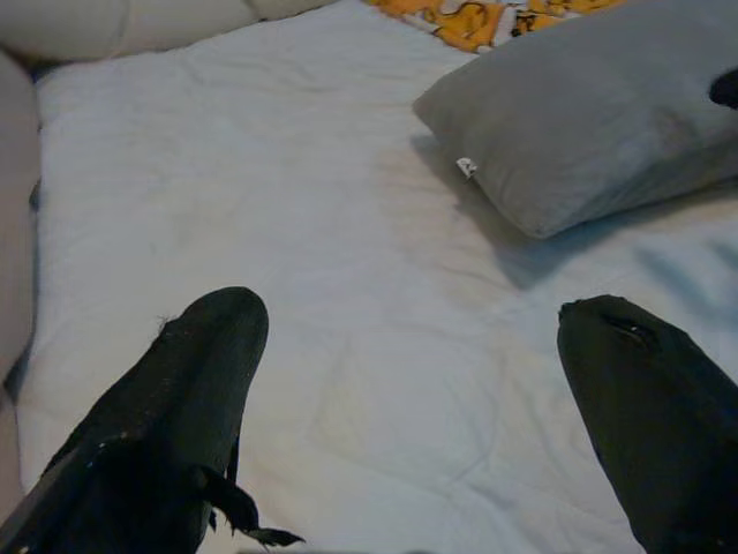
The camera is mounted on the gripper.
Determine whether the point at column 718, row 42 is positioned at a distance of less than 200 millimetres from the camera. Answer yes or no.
no
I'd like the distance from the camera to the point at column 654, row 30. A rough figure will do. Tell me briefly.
About 382 millimetres from the camera.
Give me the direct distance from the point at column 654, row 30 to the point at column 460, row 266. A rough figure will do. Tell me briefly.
About 247 millimetres.
